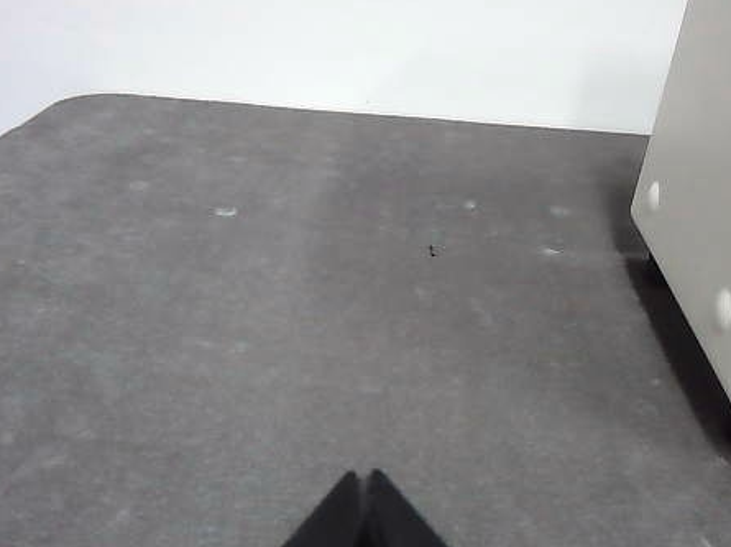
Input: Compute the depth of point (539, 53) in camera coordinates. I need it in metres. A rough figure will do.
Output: 0.70 metres
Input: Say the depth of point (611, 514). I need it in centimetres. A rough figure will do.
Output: 29 centimetres
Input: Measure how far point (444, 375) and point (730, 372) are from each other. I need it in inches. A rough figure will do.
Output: 5 inches
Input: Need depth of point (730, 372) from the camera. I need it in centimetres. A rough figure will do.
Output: 31 centimetres
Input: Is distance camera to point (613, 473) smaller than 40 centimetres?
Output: yes
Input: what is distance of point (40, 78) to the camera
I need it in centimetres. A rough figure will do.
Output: 71 centimetres
